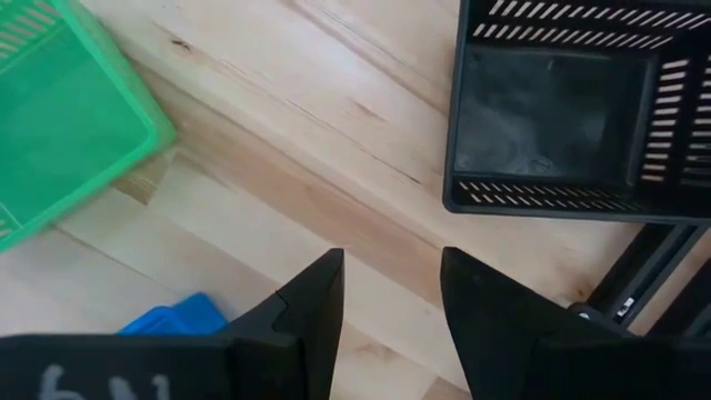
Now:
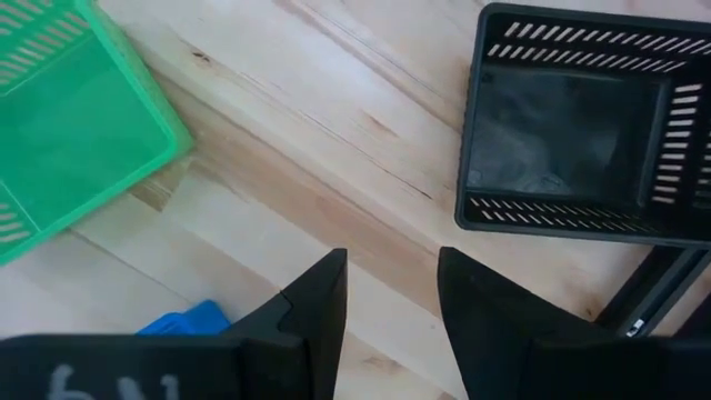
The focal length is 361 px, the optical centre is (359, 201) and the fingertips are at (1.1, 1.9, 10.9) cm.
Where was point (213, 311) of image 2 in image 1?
[204, 304]
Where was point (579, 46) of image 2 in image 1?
[565, 23]
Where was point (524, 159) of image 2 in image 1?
[514, 142]
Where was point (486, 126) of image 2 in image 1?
[473, 109]
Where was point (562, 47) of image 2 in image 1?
[548, 25]
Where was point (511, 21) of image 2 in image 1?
[495, 0]
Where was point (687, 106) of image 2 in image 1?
[674, 82]
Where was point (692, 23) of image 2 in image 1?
out of view
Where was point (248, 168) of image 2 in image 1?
[233, 158]
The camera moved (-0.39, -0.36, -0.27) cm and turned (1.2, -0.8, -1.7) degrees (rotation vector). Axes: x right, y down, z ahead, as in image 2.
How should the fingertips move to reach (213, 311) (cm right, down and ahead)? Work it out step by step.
In image 1: (204, 304)
Lens distortion: small
Corrected for the turn = (204, 304) rotated by (-1.2, 0.8, 1.7) degrees = (206, 307)
Disparity in x = 206 - 213 = -7 px, too small to triangulate
Estimated depth ≈ 24.1 cm
Right of the camera = (x - centre x) × depth / focal length = (213 - 359) × 24.1 / 361 = -9.7 cm
Down from the camera = (y - centre y) × depth / focal length = (311 - 201) × 24.1 / 361 = 7.3 cm
From the fingertips = (right, down, depth) - fingertips = (-9.7, 7.3, 24.1) - (1.1, 1.9, 10.9) = (-10.8, 5.4, 13.2) cm
Is that point where the fingertips would close? no
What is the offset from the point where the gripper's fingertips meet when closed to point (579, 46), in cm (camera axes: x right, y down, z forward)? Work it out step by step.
In image 1: (565, 23)
Lens distortion: small
Corrected for the turn = (565, 23) rotated by (-1.2, 0.8, 1.7) degrees = (575, 37)
Disparity in y = 37 - 46 = -9 px, too small to triangulate
Estimated depth ≈ 19.8 cm
Right of the camera ≈ 12.3 cm
Down from the camera ≈ -8.6 cm
From the fingertips = (right, down, depth) - fingertips = (12.3, -8.6, 19.8) - (1.1, 1.9, 10.9) = (11.2, -10.5, 8.9) cm
Is that point where the fingertips would close? no
